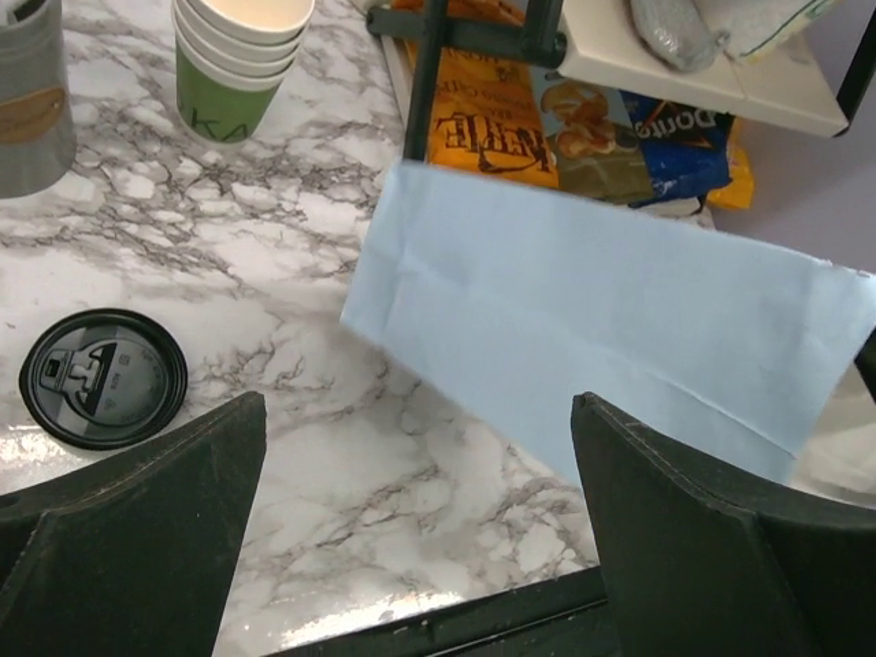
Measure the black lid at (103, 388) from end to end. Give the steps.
Real size ≈ 9.0 cm
Edges: (103, 310), (103, 448)
Size in pixels = 448 - 310 = 138 px
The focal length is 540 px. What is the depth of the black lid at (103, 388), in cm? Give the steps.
Depth = focal length · real size / size in pixels = 540 · 9.0 / 138 = 35.2 cm
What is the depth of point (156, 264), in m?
0.416
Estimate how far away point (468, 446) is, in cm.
50.9
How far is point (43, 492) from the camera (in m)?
0.081
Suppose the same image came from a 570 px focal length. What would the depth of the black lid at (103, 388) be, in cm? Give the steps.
Depth = focal length · real size / size in pixels = 570 · 9.0 / 138 = 37.2 cm
